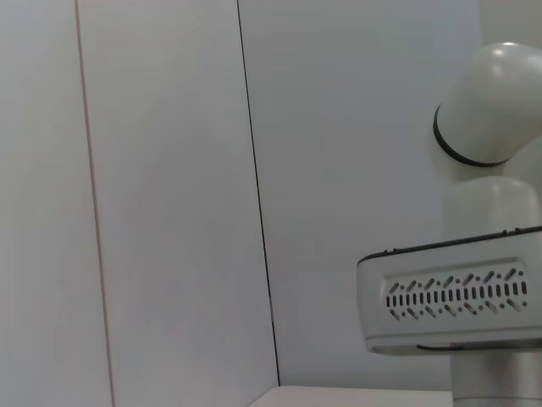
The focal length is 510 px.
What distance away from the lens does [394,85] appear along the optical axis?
2.542 ft

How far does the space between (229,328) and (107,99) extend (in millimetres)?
357

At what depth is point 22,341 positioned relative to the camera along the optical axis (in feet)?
1.45

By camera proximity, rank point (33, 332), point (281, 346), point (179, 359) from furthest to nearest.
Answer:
point (281, 346)
point (179, 359)
point (33, 332)

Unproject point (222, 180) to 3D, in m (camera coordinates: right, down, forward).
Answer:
(-0.062, -0.037, 0.743)

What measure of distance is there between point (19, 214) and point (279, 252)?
45.8 centimetres

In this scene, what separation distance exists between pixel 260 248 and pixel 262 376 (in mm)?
196

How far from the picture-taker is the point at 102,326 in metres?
0.52

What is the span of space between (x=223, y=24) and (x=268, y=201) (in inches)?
11.07

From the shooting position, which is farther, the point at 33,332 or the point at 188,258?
the point at 188,258

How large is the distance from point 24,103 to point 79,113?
0.203ft

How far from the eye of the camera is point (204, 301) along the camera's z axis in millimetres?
682

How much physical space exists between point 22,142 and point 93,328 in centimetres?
19.0

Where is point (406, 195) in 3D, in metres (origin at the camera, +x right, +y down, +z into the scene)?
(0.212, -0.016, 0.774)

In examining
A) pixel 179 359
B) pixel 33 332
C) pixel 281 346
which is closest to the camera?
pixel 33 332

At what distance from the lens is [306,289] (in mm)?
824

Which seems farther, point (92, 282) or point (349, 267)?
point (349, 267)

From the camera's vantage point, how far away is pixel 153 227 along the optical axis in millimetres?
604

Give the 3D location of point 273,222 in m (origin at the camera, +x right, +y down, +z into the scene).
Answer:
(0.014, 0.027, 0.835)

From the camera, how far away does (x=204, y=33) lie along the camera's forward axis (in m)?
0.74

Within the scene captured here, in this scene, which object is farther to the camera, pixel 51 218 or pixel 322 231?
pixel 322 231

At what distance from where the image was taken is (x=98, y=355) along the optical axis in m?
0.52

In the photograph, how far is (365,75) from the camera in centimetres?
78.7
